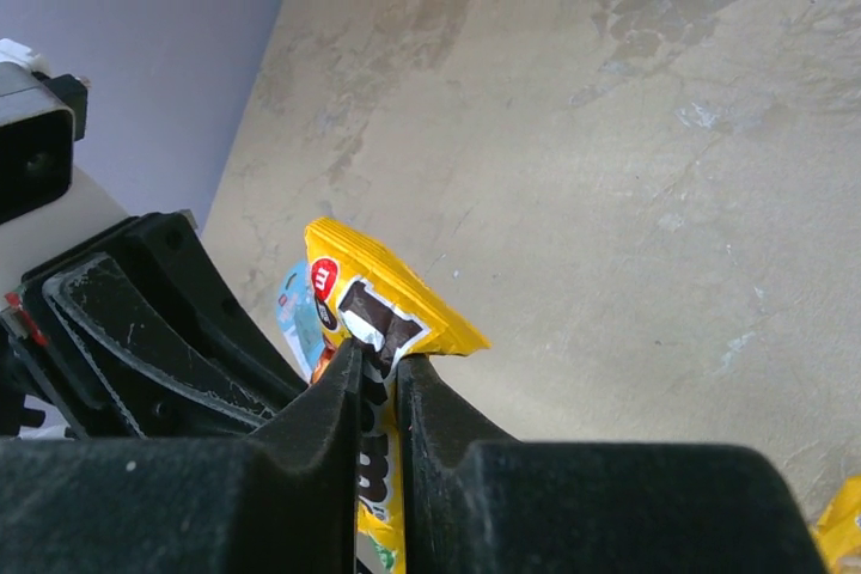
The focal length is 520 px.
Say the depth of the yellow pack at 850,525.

19.8 cm

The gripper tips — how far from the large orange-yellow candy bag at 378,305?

1.7 cm

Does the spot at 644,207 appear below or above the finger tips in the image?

above

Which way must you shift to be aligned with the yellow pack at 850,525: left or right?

right

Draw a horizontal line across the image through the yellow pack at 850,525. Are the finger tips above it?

yes

